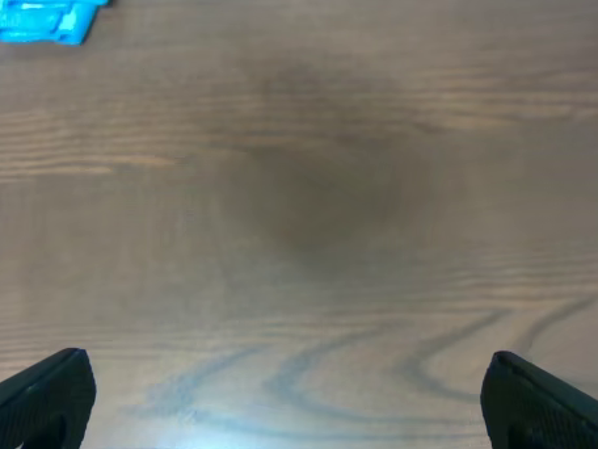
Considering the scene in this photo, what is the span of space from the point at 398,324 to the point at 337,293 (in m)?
0.06

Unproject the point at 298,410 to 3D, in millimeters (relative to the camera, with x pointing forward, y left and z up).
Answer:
(355, 1, -154)

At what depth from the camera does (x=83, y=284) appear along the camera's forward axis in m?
0.38

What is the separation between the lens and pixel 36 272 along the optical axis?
15.03 inches

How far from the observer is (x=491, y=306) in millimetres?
383

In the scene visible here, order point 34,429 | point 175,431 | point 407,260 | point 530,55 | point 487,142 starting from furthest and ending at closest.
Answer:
point 530,55 > point 487,142 > point 407,260 > point 175,431 > point 34,429

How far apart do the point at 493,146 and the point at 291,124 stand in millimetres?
202

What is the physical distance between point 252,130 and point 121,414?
0.28 m

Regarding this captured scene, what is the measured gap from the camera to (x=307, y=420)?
1.157 ft

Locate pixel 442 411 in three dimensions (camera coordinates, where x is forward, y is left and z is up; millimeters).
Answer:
(358, -119, -155)

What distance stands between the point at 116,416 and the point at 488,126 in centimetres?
43.8

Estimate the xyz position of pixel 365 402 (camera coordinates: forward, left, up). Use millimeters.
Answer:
(358, -55, -148)

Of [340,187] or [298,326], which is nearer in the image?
[298,326]

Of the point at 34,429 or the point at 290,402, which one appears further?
the point at 290,402

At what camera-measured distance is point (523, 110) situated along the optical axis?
1.443ft

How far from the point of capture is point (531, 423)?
7.9 cm

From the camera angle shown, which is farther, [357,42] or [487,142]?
[357,42]

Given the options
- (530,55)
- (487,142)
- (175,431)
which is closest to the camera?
(175,431)

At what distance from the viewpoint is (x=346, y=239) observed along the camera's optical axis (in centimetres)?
39.7

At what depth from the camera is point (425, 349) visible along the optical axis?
0.37m

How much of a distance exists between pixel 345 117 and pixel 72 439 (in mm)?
391

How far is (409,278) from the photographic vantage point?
1.274 feet

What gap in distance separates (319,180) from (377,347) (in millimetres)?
162
